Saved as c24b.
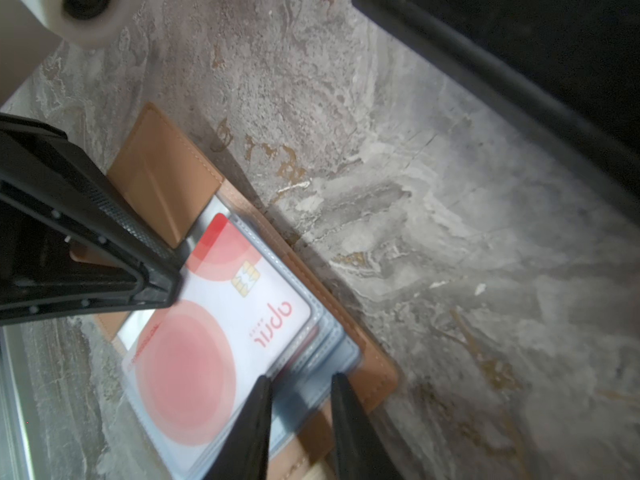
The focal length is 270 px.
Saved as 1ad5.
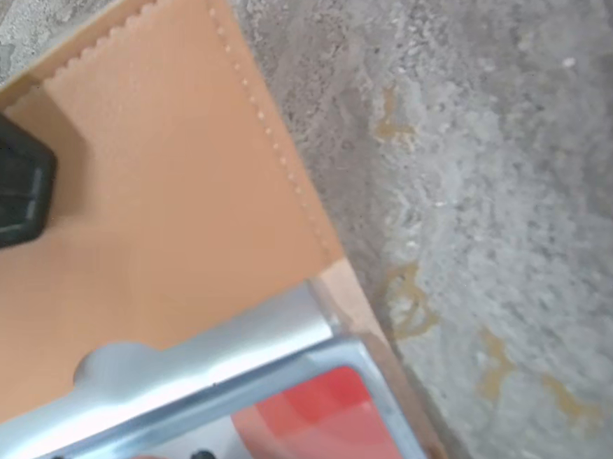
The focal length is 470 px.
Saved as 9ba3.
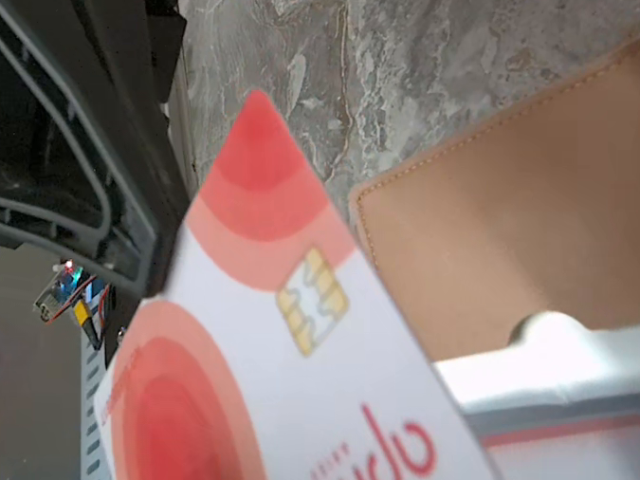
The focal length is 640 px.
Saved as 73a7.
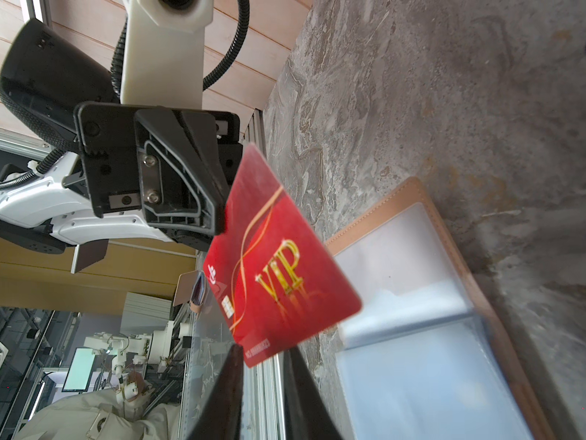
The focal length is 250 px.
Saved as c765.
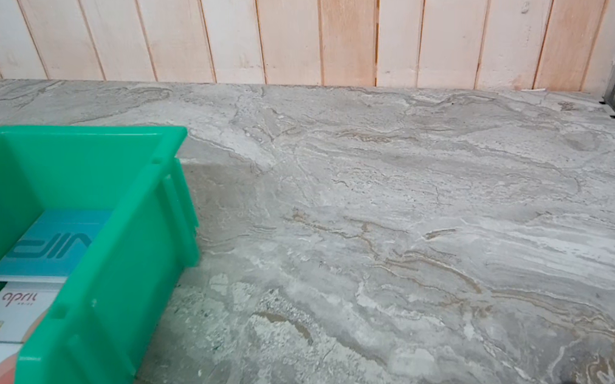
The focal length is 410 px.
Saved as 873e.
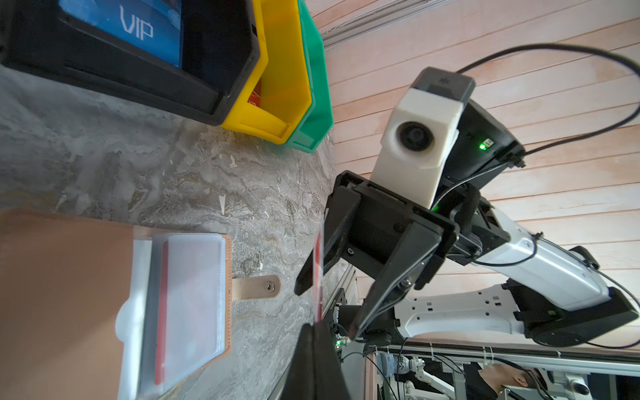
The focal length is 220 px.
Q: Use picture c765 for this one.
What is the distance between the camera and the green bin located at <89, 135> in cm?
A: I'd estimate 25.3 cm.
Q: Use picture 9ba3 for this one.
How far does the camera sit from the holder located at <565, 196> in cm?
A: Close to 18.4 cm.
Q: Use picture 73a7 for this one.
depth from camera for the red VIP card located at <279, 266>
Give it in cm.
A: The camera is 7.4 cm from the red VIP card located at <279, 266>.
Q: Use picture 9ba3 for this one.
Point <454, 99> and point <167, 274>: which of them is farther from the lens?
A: Point <454, 99> is further.
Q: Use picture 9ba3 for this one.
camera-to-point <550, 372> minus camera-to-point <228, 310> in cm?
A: That's about 9.0 cm.
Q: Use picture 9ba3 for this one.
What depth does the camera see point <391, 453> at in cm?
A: Maybe 7.5 cm.
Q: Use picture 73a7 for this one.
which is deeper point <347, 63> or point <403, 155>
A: Point <347, 63>.
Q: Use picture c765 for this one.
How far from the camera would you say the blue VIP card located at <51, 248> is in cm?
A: Roughly 26.7 cm from the viewpoint.
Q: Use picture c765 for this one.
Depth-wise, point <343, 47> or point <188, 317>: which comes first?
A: point <188, 317>
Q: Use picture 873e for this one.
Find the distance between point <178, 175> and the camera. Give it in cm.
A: It's roughly 19.0 cm from the lens.
